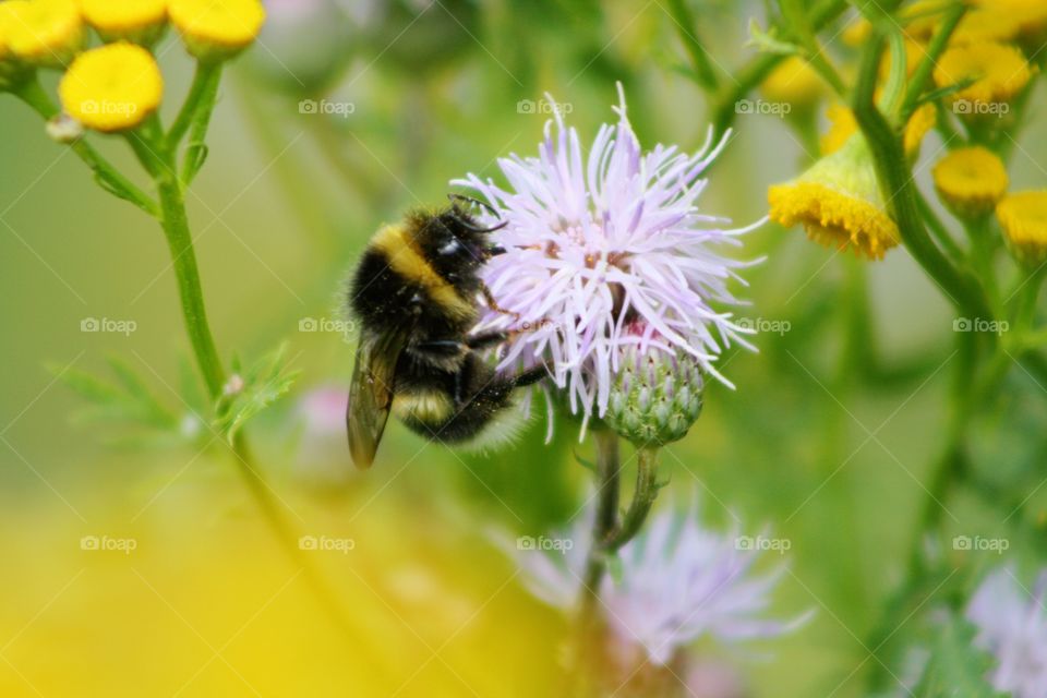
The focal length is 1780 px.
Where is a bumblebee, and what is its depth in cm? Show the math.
Pixel: (426, 335)
Endpoints: (424, 435), (431, 213)
Span in the image = √((431 - 424)² + (435 - 213)²) = 222 px
True span ≈ 1.6 cm
Distance = focal length · true span / span in the image = 1780 · 1.6 / 222 = 12.8 cm
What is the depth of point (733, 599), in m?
0.149
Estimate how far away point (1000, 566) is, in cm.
13.9
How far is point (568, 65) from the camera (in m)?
0.158
